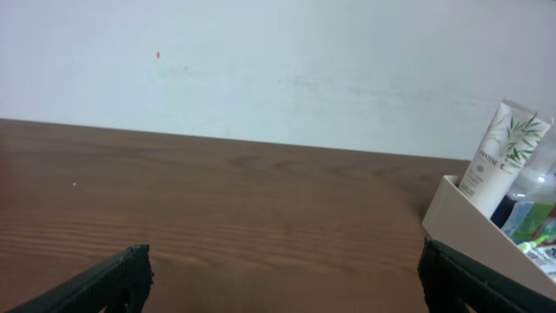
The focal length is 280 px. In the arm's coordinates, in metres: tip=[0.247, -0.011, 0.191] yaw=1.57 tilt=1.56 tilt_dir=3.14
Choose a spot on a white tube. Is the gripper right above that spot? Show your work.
White tube: pixel (516, 130)
Where the gripper would land: below the picture
Offset right in the picture ≈ 0.276 m
Offset up in the picture ≈ 0.230 m
Picture right, in the arm's axes = (cos(yaw), sin(yaw)) = (cos(1.57), sin(1.57)) = (0.001, 1.000)
Picture up, in the arm's axes = (-sin(yaw), cos(yaw)) = (-1.000, 0.001)
Move = offset right × picture right + offset up × picture up = 0.276 × (0.001, 1.000) + 0.230 × (-1.000, 0.001) = (-0.230, 0.276) m
Target = tip + move = (0.247, -0.011) + (-0.230, 0.276) = (0.017, 0.265) m
Length of the move = √((-0.230)² + 0.276²) = 0.359 m
Lined up (within 0.02 m)? 0.359 ≥ 0.02, so no
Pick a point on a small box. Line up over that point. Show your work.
Small box: pixel (458, 226)
Where the gripper would land: below the picture
Offset right in the picture ≈ 0.256 m
Offset up in the picture ≈ 0.216 m
Picture right, in the arm's axes = (cos(yaw), sin(yaw)) = (cos(1.57), sin(1.57)) = (0.001, 1.000)
Picture up, in the arm's axes = (-sin(yaw), cos(yaw)) = (-1.000, 0.001)
Move = offset right × picture right + offset up × picture up = 0.256 × (0.001, 1.000) + 0.216 × (-1.000, 0.001) = (-0.216, 0.256) m
Target = tip + move = (0.247, -0.011) + (-0.216, 0.256) = (0.031, 0.245) m
Length of the move = √((-0.216)² + 0.256²) = 0.335 m
Lined up before moving (within 0.02 m)? 0.335 ≥ 0.02, so no
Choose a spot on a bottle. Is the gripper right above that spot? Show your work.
Bottle: pixel (526, 207)
Where the gripper would land: below the picture
Offset right in the picture ≈ 0.341 m
Offset up in the picture ≈ 0.226 m
Picture right, in the arm's axes = (cos(yaw), sin(yaw)) = (cos(1.57), sin(1.57)) = (0.001, 1.000)
Picture up, in the arm's axes = (-sin(yaw), cos(yaw)) = (-1.000, 0.001)
Move = offset right × picture right + offset up × picture up = 0.341 × (0.001, 1.000) + 0.226 × (-1.000, 0.001) = (-0.226, 0.341) m
Target = tip + move = (0.247, -0.011) + (-0.226, 0.341) = (0.021, 0.330) m
Length of the move = √((-0.226)² + 0.341²) = 0.409 m
Lined up (within 0.02 m)? 0.409 ≥ 0.02, so no
